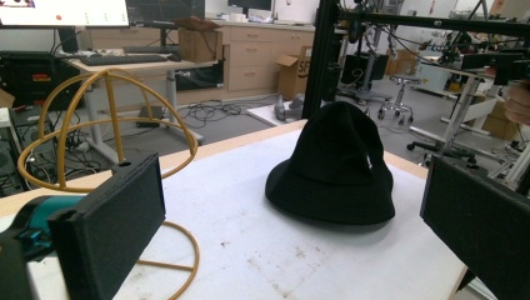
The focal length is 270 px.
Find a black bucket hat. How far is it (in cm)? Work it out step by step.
Position in the image: (330, 184)
Opposite edges: (330, 104), (330, 220)
Apparent span = 220 - 104 = 116 px
Physical span ≈ 20.4 cm
Depth = focal length × physical span / apparent span = 270 × 20.4 / 116 = 47.5 cm
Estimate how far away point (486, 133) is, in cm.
288.1
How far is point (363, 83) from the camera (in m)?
3.780
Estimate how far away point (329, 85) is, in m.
3.363
